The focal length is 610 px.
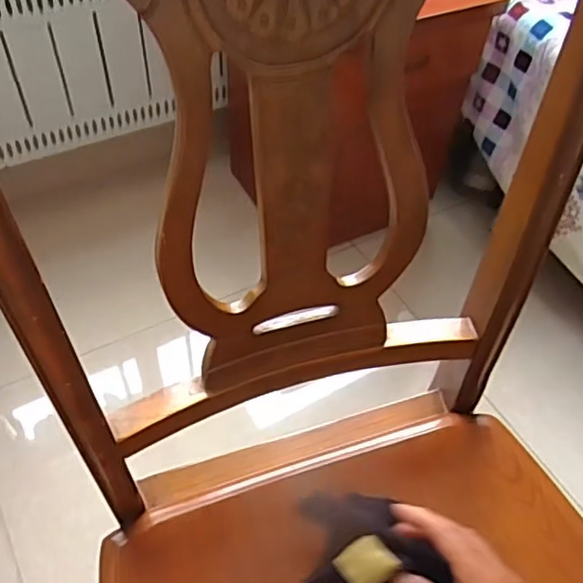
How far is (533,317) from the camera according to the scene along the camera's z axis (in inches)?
45.47

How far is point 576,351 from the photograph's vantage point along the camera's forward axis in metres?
1.132

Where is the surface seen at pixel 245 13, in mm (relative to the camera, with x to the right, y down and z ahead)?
(-24, -147, 328)

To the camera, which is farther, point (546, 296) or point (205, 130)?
point (546, 296)

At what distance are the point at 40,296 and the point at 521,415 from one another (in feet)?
3.091

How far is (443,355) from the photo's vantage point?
537mm

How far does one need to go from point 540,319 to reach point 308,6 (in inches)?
37.79

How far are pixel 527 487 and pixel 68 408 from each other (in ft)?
1.285

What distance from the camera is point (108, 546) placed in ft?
1.631

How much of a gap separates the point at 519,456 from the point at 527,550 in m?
0.083

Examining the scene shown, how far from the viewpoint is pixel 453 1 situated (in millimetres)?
1037

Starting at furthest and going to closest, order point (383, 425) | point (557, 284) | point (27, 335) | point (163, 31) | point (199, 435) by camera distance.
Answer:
1. point (557, 284)
2. point (199, 435)
3. point (383, 425)
4. point (27, 335)
5. point (163, 31)

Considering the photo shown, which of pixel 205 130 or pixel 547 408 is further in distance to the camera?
pixel 547 408

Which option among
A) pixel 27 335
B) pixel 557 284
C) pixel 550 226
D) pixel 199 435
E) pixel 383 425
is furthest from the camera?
pixel 557 284

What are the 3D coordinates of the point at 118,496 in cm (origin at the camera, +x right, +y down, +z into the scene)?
(-13.9, 16.5, 48.8)

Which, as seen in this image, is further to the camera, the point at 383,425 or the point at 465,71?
the point at 465,71

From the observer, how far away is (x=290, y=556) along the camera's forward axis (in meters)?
0.488

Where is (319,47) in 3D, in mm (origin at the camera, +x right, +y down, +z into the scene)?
(16, -140, 356)

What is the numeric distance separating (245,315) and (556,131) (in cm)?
24.7

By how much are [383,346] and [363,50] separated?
0.845 feet

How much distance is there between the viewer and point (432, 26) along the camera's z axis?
107.1cm

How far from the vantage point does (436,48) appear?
108.9 centimetres

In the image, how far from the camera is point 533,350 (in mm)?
1122
